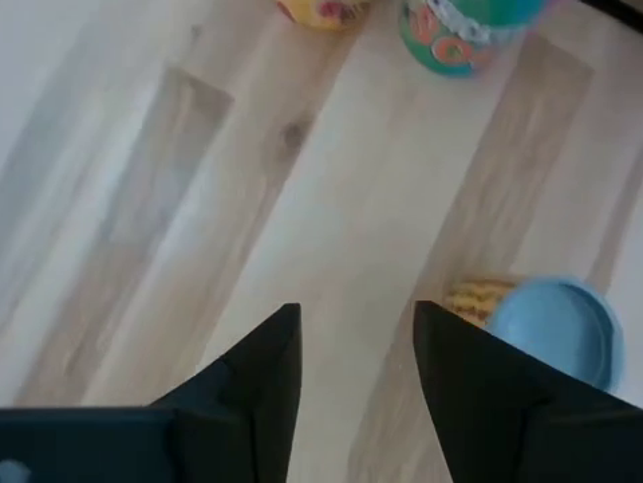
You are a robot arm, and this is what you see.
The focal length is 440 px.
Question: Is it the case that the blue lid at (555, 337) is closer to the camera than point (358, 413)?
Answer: yes

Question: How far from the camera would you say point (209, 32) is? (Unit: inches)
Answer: 9.2 in

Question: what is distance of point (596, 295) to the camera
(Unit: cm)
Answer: 18.7 cm

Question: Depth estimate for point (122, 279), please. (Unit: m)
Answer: 0.220 m

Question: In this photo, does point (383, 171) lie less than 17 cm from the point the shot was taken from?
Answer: no

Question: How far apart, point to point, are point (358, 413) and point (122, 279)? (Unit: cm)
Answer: 14.2 cm

